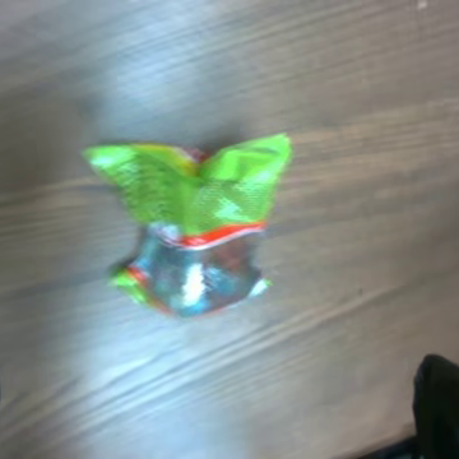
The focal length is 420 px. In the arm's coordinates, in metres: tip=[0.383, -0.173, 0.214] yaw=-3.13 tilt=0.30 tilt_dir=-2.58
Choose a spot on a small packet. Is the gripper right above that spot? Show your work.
Small packet: pixel (196, 195)
Where the gripper would land: (126, 197)
Error right in the picture ≈ 0.043 m
Error up in the picture ≈ 0.004 m
Picture right, in the arm's axes = (cos(yaw), sin(yaw)) = (cos(-3.13), sin(-3.13)) = (-1.000, -0.012)
Picture up, in the arm's axes = (-sin(yaw), cos(yaw)) = (0.012, -1.000)
Move = error right × picture right + error up × picture up = 0.043 × (-1.000, -0.012) + 0.004 × (0.012, -1.000) = (-0.043, -0.005) m
New position = tip + move = (0.383, -0.173) + (-0.043, -0.005) = (0.340, -0.178) m
Length of the move = √((-0.043)² + (-0.005)²) = 0.043 m
Lined up (within 0.02 m)? 0.043 ≥ 0.02, so no
